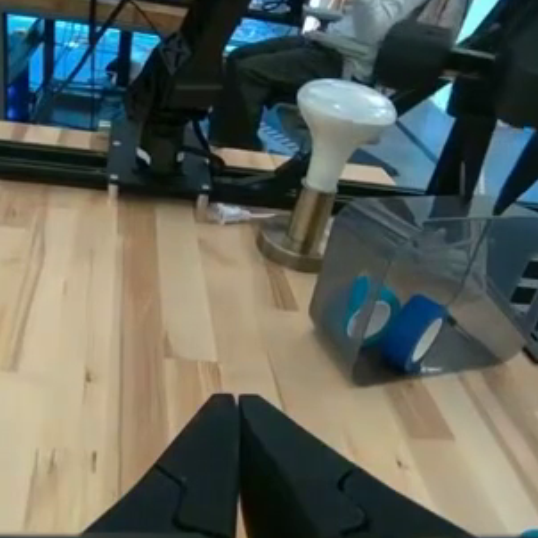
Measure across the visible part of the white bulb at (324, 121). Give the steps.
Actual size ≈ 7.0 cm
Opposite edges: (298, 99), (354, 148)
Size in pixels = √((354 − 298)² + (148 − 99)²) = 74 px
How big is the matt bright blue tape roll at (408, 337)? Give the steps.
Actual size ≈ 6.4 cm
Opposite edges: (391, 367), (431, 299)
Size in pixels = √((431 − 391)² + (367 − 299)²) = 79 px
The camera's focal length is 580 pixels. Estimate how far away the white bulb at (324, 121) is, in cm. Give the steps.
Distance = focal length × actual size ÷ size in pixels = 580 × 7.0 ÷ 74 = 54.9 cm
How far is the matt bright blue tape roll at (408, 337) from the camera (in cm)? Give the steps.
Distance = focal length × actual size ÷ size in pixels = 580 × 6.4 ÷ 79 = 47.0 cm
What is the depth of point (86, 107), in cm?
288.9
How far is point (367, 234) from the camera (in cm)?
44.9
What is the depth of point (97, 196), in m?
0.676
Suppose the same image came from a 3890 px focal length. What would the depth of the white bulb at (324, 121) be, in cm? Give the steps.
Distance = focal length × actual size ÷ size in pixels = 3890 × 7.0 ÷ 74 = 368.0 cm
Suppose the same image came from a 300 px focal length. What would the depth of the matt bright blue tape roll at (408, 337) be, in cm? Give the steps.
Distance = focal length × actual size ÷ size in pixels = 300 × 6.4 ÷ 79 = 24.3 cm
